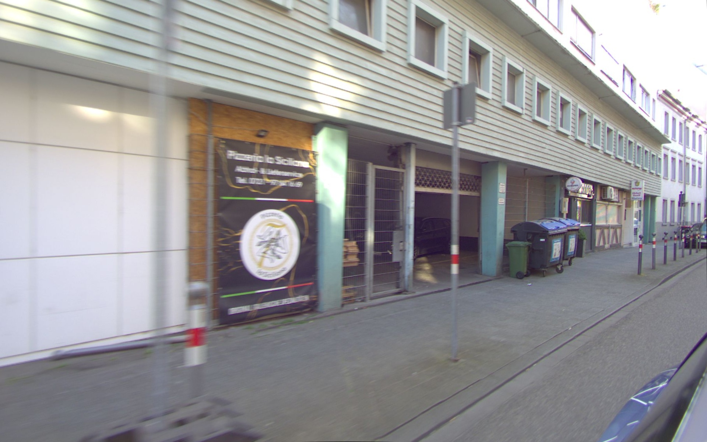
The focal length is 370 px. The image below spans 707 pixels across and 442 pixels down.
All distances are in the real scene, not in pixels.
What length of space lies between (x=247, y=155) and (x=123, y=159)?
1.48m

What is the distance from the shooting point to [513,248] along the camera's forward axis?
31.8ft

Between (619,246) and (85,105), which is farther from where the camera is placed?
(619,246)

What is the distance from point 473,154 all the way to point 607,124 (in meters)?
10.3

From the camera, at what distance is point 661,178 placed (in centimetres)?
2325

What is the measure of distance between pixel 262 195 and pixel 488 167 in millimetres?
7019

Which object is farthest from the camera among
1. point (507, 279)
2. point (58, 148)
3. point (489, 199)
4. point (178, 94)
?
point (489, 199)

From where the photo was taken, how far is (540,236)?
9771 mm

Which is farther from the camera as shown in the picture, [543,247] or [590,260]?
[590,260]

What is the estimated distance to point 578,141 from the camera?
13.2m

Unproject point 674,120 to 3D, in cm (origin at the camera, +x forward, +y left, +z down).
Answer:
(2622, -2333, -663)

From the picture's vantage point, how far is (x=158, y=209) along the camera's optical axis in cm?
463

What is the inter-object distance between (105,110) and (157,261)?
1.83 m

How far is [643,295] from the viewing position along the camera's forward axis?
24.4 feet

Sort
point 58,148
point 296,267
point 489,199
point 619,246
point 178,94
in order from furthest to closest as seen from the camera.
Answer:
1. point 619,246
2. point 489,199
3. point 296,267
4. point 58,148
5. point 178,94

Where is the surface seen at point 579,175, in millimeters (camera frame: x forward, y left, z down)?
(12616, -7967, -1379)

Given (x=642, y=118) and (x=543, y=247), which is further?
(x=642, y=118)

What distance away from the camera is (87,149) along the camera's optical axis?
4150 millimetres

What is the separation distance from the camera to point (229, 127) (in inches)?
201

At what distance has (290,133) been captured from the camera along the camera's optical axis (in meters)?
5.77

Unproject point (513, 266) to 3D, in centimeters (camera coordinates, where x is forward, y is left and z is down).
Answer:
(971, -439, 127)

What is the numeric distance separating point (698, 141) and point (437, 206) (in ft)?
98.3

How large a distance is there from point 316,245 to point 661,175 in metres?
26.9
